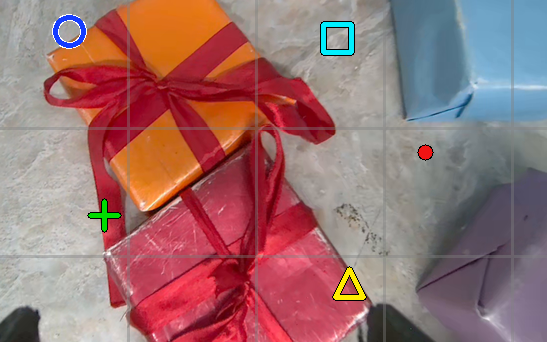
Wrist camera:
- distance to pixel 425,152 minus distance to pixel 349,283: 11 cm.
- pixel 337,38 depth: 35 cm.
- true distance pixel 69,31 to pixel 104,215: 18 cm.
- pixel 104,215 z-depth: 27 cm.
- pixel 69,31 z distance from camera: 29 cm.
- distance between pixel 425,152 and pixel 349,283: 17 cm.
